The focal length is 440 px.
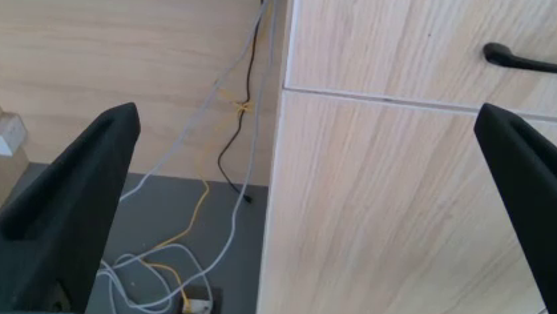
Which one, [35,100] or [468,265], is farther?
[35,100]

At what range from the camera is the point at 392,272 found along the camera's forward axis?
61.4 cm

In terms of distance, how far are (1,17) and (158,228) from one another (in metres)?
0.649

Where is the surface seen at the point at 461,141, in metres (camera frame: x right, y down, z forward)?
(0.166, -0.014, 0.402)

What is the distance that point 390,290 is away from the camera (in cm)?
66.2

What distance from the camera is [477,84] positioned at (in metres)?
0.350

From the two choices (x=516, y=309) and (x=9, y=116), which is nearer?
(x=516, y=309)

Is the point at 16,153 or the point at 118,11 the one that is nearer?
the point at 118,11

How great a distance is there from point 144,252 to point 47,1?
0.664 metres

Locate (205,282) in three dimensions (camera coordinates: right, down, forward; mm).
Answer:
(-190, 325, 1162)

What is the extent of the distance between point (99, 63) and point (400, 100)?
2.935 feet

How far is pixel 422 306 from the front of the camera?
69.4 centimetres

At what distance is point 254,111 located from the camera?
112.1 centimetres

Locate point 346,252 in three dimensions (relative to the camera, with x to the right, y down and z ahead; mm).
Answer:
(88, 124, 583)

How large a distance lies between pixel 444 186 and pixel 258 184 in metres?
0.910

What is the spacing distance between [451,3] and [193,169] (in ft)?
3.655

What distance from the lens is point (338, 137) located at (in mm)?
414

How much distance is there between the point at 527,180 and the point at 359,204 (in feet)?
1.290

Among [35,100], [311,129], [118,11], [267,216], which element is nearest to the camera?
[311,129]

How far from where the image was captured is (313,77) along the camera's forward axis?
0.359 meters

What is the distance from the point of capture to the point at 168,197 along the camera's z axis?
4.297 feet

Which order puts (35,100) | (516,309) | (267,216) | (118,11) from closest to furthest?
(267,216)
(516,309)
(118,11)
(35,100)

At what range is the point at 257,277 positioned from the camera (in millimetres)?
1184
